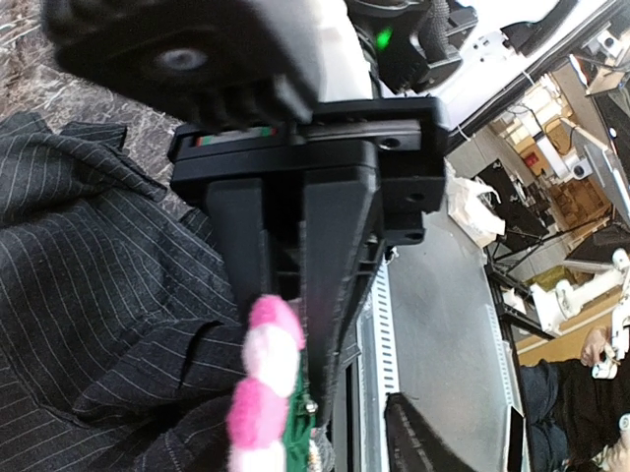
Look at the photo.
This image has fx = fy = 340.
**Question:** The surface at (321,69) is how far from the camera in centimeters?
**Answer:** It's about 6.1 centimeters away.

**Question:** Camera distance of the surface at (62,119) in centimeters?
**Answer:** 29.9 centimeters, roughly.

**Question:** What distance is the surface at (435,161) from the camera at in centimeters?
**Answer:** Its depth is about 10.6 centimeters.

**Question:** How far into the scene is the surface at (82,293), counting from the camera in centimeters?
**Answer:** 19.1 centimeters or so.

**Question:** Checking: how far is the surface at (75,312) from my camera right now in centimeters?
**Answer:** I'd estimate 18.5 centimeters.

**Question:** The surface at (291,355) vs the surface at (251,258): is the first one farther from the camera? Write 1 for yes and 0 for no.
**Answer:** 0

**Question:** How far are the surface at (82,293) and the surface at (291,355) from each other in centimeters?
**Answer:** Around 19.1 centimeters.

